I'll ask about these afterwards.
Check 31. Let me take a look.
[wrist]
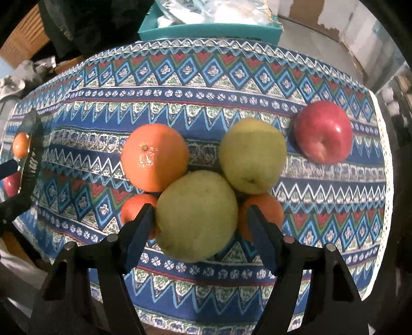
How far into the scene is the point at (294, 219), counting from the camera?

0.15 meters

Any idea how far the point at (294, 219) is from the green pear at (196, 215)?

0.12 meters

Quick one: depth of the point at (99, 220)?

0.16 meters

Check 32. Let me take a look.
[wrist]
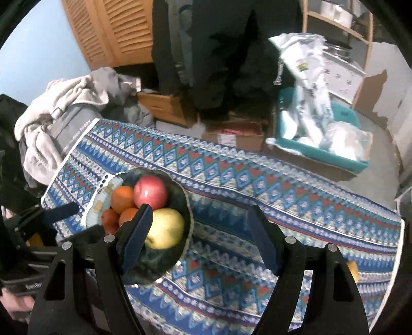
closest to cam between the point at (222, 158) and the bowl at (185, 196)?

the bowl at (185, 196)

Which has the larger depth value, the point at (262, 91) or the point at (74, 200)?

the point at (262, 91)

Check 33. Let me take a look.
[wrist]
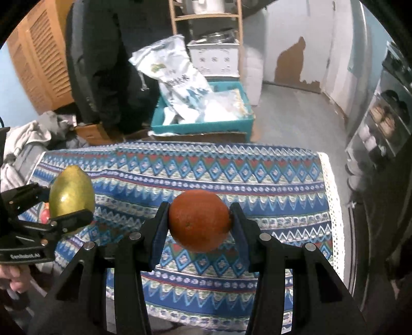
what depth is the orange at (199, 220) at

0.10 meters

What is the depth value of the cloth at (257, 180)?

0.35 meters

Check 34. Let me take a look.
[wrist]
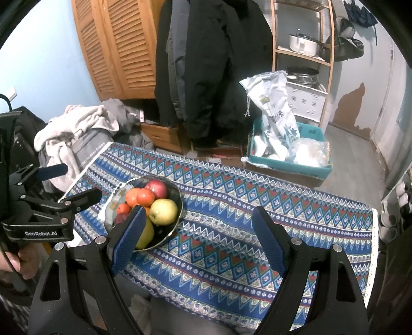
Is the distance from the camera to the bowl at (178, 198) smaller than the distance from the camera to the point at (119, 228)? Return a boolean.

false

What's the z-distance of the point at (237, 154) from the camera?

0.86 meters

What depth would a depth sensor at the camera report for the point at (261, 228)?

0.10 meters

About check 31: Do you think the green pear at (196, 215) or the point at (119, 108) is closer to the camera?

the green pear at (196, 215)

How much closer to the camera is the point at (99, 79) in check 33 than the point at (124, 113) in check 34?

0.41 meters

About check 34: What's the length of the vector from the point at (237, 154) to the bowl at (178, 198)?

0.54 meters

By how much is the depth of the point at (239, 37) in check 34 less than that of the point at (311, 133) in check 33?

0.47 meters

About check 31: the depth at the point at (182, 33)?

0.27 meters

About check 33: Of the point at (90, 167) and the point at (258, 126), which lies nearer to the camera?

the point at (90, 167)

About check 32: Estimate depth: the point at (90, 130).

0.47 meters

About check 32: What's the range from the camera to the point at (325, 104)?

0.39 meters

